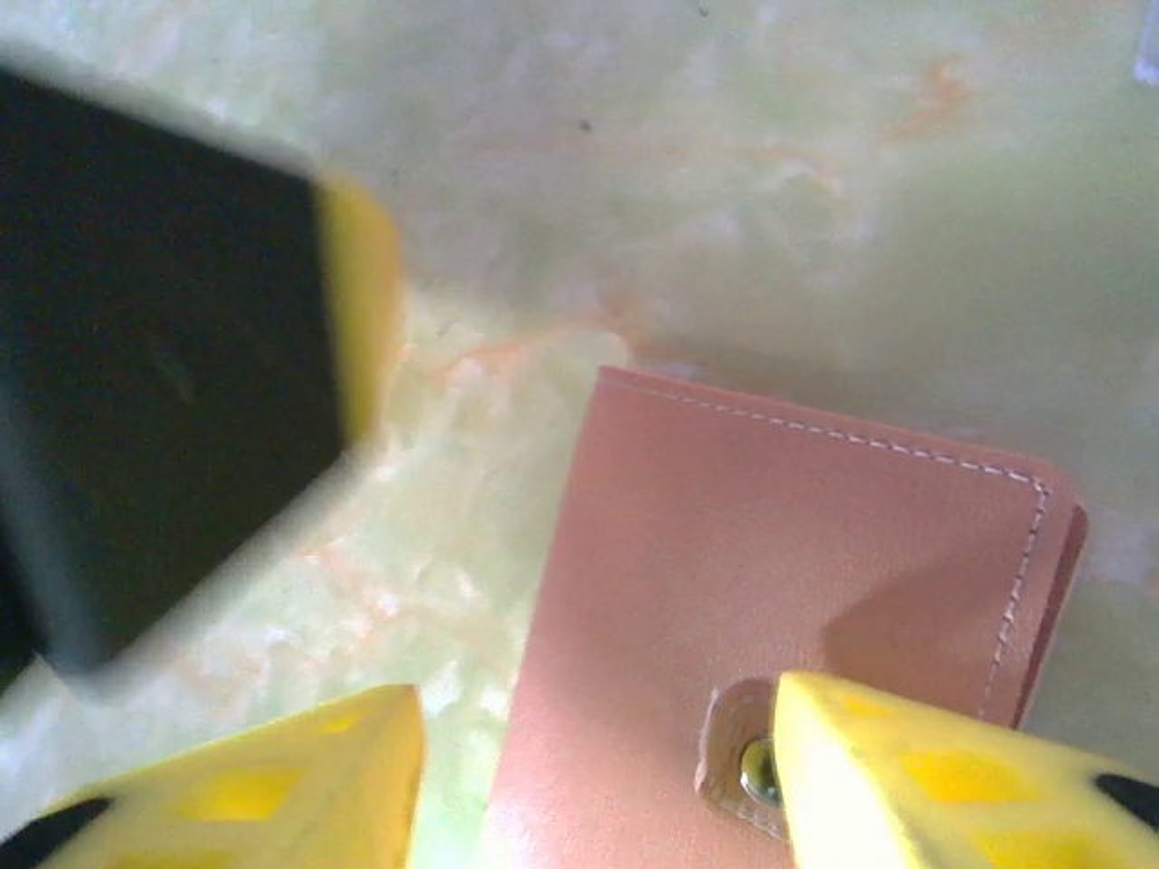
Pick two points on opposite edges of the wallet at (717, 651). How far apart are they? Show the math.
True size ≈ 7.7 cm
Edge pixels: (537, 611), (1023, 720)
Apparent size = √((1023 − 537)² + (720 − 611)²) = 498 px
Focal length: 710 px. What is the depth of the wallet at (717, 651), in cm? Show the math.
Distance = focal length × true size ÷ apparent size = 710 × 7.7 ÷ 498 = 11.0 cm
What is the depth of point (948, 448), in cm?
10.0
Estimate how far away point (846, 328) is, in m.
0.118
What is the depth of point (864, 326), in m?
0.116
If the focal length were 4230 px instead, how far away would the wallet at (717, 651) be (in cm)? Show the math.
Distance = focal length × true size ÷ apparent size = 4230 × 7.7 ÷ 498 = 65.4 cm
